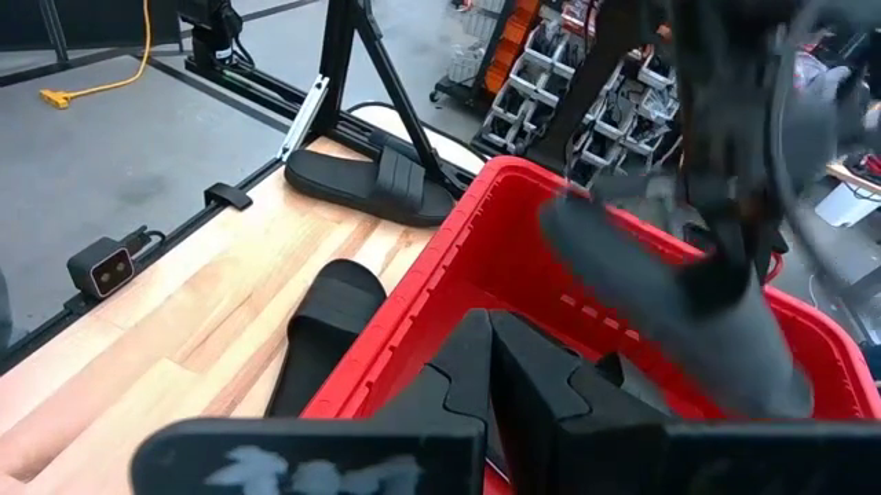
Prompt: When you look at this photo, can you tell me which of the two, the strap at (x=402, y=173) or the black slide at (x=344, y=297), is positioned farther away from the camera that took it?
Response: The more distant is the strap.

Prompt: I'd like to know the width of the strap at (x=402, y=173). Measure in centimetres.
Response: I'd say 7.2 centimetres.

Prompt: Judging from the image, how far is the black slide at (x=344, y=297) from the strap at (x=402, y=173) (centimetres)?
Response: Around 25.6 centimetres, point to point.

